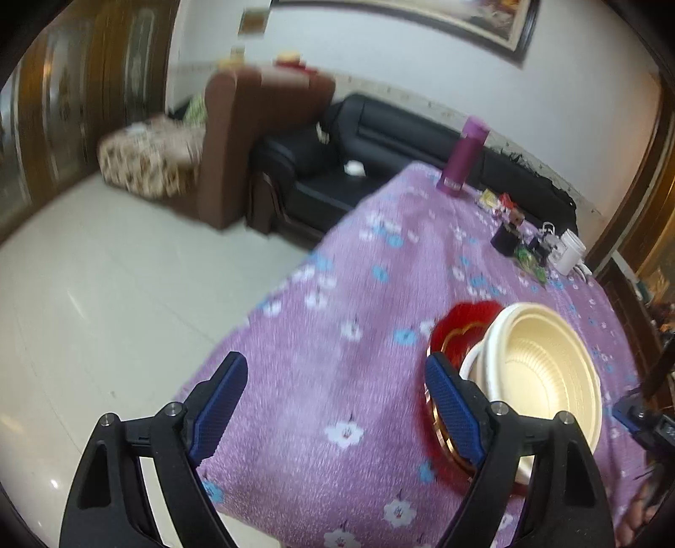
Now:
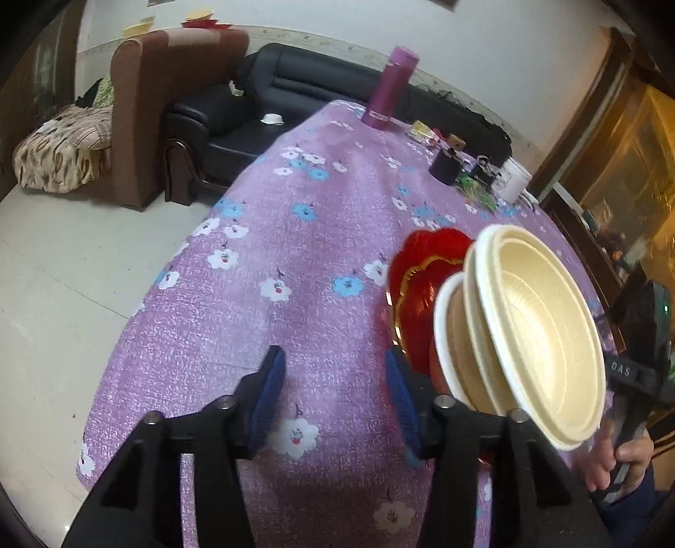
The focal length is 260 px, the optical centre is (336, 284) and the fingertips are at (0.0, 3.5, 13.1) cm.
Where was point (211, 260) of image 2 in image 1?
[307, 300]
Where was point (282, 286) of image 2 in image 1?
[357, 328]
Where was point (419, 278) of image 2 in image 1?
[458, 339]
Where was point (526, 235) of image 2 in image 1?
[546, 312]
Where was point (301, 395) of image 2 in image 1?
[357, 406]
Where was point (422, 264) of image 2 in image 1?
[463, 329]
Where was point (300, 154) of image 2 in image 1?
[381, 221]
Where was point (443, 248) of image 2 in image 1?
[482, 317]
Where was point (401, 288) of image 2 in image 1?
[443, 345]
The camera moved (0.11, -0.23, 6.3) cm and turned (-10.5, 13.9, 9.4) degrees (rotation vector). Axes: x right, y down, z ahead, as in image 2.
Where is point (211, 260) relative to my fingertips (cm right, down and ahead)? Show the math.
In image 1: (307, 300)
Lens distortion: too large to triangulate
Depth ≈ 16.4 cm
Right of the camera ≈ -8.6 cm
Down from the camera ≈ -1.6 cm
Offset = (right, down, depth) - fingertips = (-8.6, -1.6, 16.4) - (0.0, 3.5, 13.1) = (-8.6, -5.1, 3.3) cm
Would the fingertips close on that exact spot? no
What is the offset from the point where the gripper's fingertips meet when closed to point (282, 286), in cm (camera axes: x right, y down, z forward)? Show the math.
In image 1: (357, 328)
Lens distortion: small
Without the rotation = (357, 328) rotated by (10.5, -13.9, -9.4) degrees = (297, 281)
Disparity in x = 297 - 282 = 15 px
Pixels from centre = 297 - 336 = -39 px
Depth = (focal length · move right - pixels from centre · move ahead) / disparity = (260 · 0.11 - (-39) · 6.3) / 15 = (28.6 - (-245.7)) / 15 = 274.3 / 15 = 18.3 cm
Right of the camera = (x - centre x) · depth / focal length = (282 - 336) · 18.3 / 260 = -3.8 cm
Down from the camera = (y - centre y) · depth / focal length = (286 - 284) · 18.3 / 260 = 0.1 cm
Offset = (right, down, depth) - fingertips = (-3.8, 0.1, 18.3) - (0.0, 3.5, 13.1) = (-3.8, -3.4, 5.2) cm
Would the fingertips close on that exact spot? no
